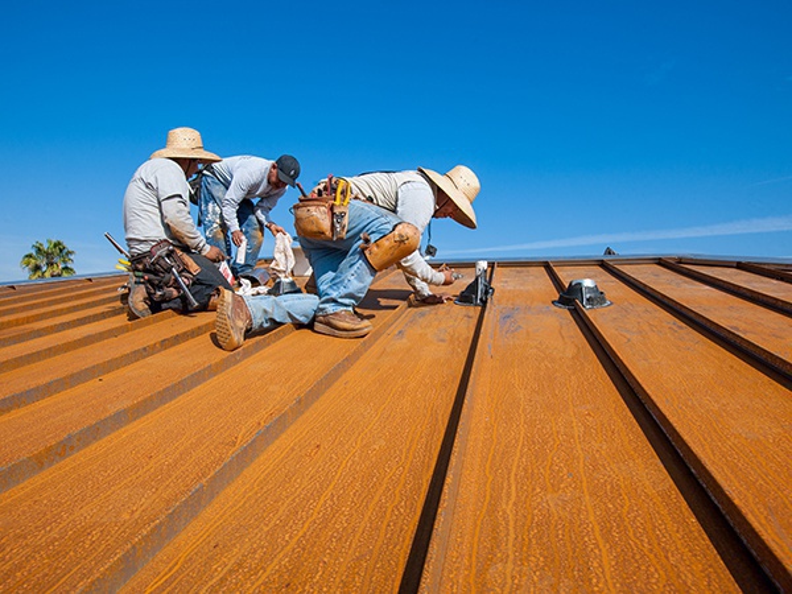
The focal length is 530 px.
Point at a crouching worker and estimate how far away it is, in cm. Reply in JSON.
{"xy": [169, 232], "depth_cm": 289.3}
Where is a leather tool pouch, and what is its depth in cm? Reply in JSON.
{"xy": [164, 271], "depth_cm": 272.1}
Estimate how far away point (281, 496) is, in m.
1.331
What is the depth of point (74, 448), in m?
1.484
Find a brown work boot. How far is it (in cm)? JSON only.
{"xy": [231, 320], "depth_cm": 212.9}
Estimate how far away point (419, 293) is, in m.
3.010
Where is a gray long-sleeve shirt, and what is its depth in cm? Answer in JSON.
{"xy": [408, 210], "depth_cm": 273.0}
